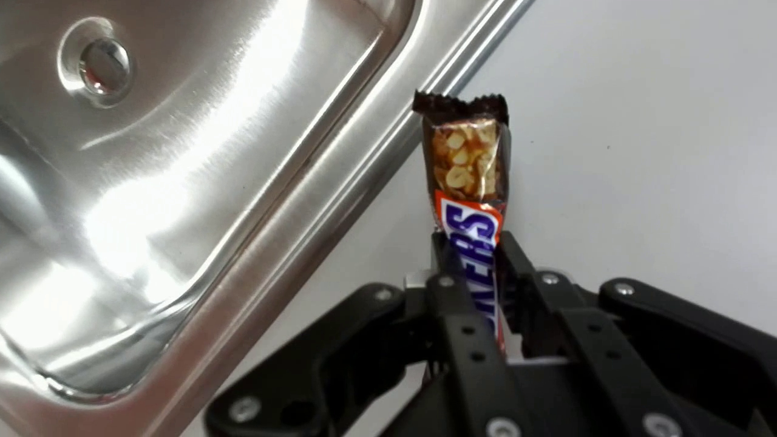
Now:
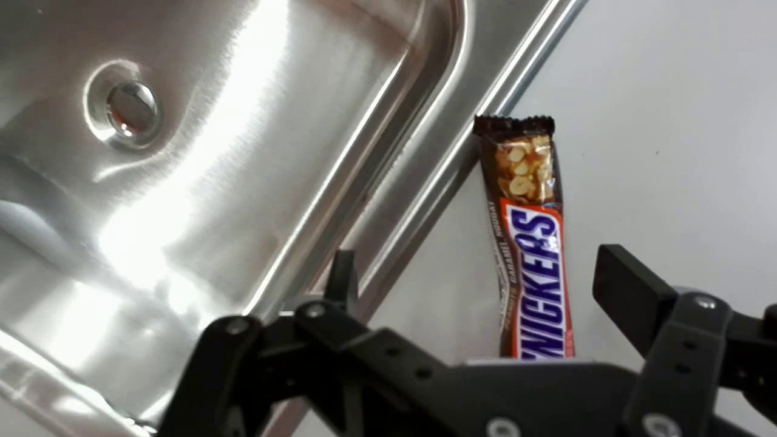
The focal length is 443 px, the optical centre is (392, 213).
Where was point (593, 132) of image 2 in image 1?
[544, 120]
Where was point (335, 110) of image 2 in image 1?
[305, 86]
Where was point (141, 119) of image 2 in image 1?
[112, 78]
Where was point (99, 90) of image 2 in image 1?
[74, 45]
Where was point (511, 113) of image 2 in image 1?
[462, 91]
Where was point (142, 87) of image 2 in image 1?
[118, 47]
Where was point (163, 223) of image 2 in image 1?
[121, 185]
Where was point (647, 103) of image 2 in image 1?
[602, 95]
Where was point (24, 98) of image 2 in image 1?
out of view
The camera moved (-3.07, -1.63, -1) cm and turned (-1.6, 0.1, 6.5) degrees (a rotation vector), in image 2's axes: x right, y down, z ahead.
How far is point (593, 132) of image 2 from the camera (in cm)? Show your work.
Same point in image 1: (544, 120)
Lens distortion: small
With the camera's turn undone = (544, 120) rotated by (1.6, -0.1, -6.5) degrees = (532, 90)
Disparity in x = 532 − 593 = -61 px
Pixels from centre = 532 − 392 = 140 px
Depth = (focal length × move right − pixels from centre × move ahead) / disparity = (443 × (-3.07) − 140 × (-1)) / (-61) = (-1360.01 − (-140)) / (-61) = -1220.01 / (-61) = 20.0 cm
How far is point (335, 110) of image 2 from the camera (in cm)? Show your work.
Same point in image 1: (305, 86)
Lens distortion: small
With the camera's turn undone = (305, 86) rotated by (1.6, -0.1, -6.5) degrees = (289, 83)
Disparity in x = 289 − 335 = -46 px
Pixels from centre = 289 − 392 = -103 px
Depth = (focal length × move right − pixels from centre × move ahead) / disparity = (443 × (-3.07) − (-103) × (-1)) / (-46) = (-1360.01 − 103) / (-46) = -1463.01 / (-46) = 31.8 cm
